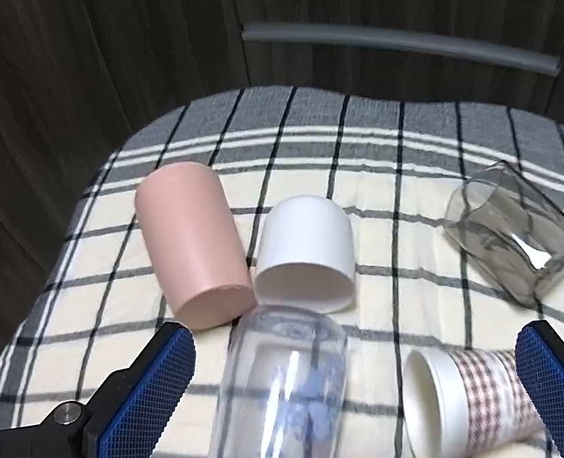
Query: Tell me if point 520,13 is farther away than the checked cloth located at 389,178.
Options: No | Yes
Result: Yes
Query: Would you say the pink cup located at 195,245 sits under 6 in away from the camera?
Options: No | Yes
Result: No
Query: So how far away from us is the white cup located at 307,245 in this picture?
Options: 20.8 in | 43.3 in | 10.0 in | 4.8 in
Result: 10.0 in
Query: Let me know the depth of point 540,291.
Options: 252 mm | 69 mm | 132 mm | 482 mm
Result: 252 mm
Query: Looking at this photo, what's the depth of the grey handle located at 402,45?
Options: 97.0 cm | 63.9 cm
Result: 63.9 cm
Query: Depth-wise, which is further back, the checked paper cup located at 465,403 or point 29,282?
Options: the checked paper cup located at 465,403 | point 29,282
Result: point 29,282
